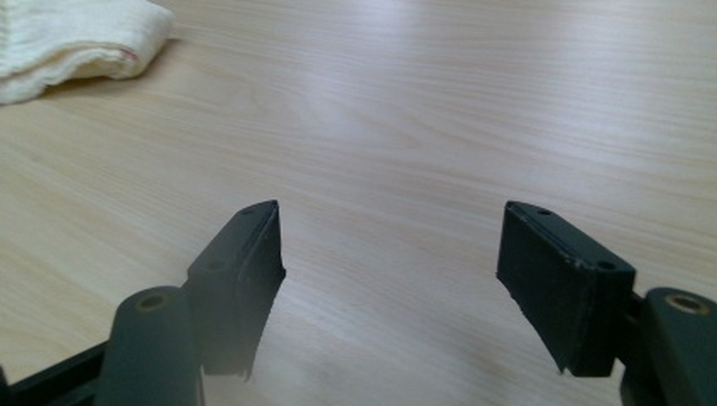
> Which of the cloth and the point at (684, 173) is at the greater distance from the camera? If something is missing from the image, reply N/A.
cloth
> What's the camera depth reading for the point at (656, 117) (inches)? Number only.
7.3
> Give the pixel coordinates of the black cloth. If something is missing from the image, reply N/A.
N/A
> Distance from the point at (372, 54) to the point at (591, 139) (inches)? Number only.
5.8
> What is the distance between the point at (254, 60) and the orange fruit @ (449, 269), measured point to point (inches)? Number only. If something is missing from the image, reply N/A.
N/A
